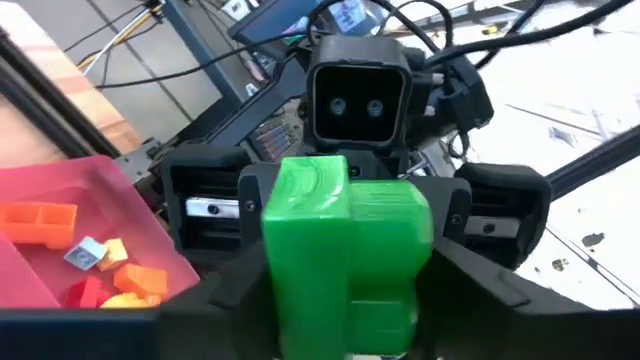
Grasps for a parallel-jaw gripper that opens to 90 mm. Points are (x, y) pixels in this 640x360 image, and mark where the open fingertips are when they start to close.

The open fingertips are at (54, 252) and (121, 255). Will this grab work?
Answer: No

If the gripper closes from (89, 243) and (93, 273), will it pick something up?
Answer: Yes

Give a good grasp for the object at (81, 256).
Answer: [[100, 232], [100, 285]]

